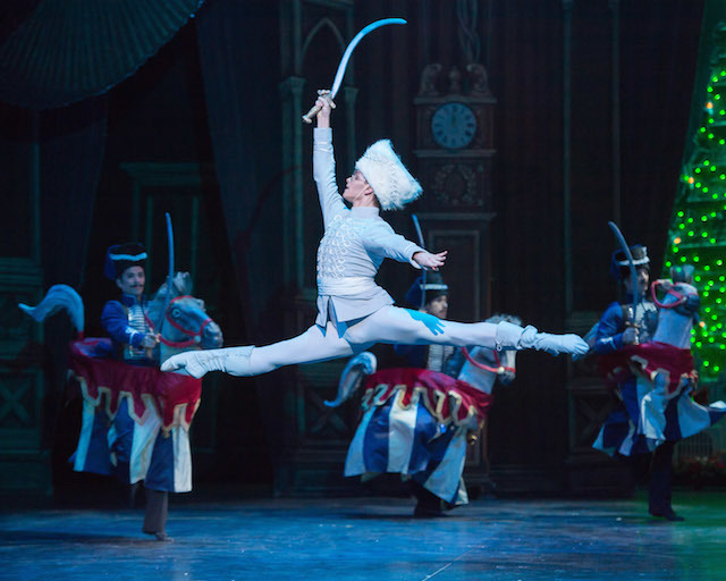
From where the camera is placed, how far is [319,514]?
49.6 feet

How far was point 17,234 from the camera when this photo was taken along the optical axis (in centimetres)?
1769

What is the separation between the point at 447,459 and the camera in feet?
47.8

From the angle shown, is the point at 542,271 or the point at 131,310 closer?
the point at 131,310

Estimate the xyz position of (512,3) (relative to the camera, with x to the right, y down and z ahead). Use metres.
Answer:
(1.16, -2.22, 18.44)

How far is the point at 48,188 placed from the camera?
17.9 m

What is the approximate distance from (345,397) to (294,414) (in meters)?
3.18

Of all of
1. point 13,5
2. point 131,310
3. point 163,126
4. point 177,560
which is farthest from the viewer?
point 163,126

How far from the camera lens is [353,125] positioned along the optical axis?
17.9 meters

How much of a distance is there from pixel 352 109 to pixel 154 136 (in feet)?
6.76

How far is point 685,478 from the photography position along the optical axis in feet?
62.2

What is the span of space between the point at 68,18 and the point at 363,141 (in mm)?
2947

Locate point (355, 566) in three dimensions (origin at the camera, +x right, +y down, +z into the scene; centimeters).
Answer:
(-3, 121, 1045)

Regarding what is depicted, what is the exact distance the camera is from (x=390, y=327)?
30.0 feet

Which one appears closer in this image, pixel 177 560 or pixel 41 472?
pixel 177 560

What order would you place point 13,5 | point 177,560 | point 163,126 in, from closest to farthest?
point 177,560
point 13,5
point 163,126

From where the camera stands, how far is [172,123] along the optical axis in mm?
19172

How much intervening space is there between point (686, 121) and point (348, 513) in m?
5.00

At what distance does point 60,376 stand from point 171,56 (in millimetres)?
2937

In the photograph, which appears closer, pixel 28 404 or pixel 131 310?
pixel 131 310

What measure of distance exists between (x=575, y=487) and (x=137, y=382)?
20.4 feet

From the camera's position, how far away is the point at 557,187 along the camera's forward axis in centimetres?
1839

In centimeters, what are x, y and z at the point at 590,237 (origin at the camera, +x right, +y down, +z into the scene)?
(175, -41, 1836)
